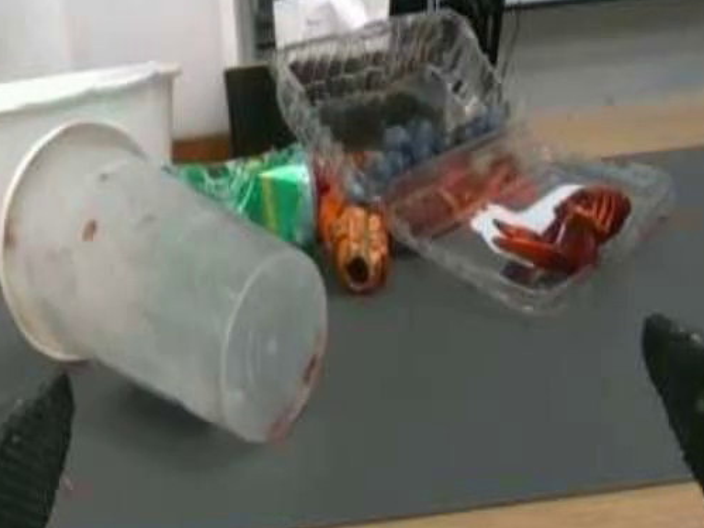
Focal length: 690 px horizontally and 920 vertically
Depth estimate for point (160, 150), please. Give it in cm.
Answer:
50.0 cm
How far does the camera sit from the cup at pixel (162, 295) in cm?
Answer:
25.1 cm
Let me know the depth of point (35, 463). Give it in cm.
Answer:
10.0 cm
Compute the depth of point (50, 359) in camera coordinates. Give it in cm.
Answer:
34.1 cm
